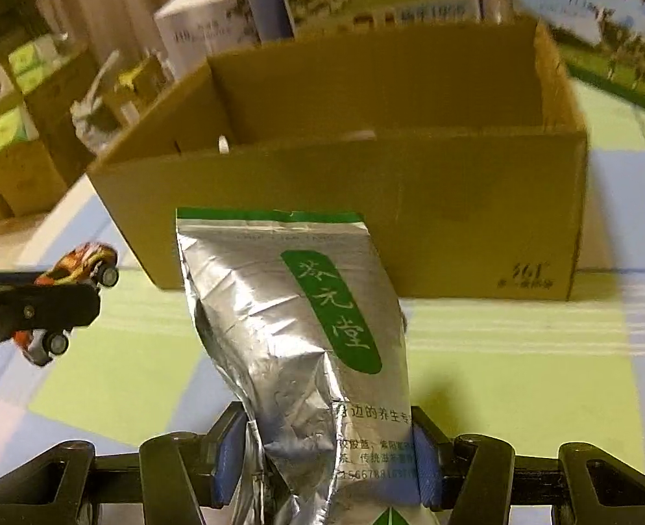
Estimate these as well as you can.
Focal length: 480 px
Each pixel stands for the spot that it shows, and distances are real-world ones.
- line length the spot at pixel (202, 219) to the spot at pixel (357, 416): 90 millimetres
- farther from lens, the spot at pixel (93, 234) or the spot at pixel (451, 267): the spot at pixel (93, 234)
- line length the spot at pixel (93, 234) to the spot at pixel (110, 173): 229 millimetres
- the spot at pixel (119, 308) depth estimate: 408 millimetres
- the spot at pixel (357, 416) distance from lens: 111 millimetres
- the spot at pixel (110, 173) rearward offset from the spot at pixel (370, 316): 184 millimetres
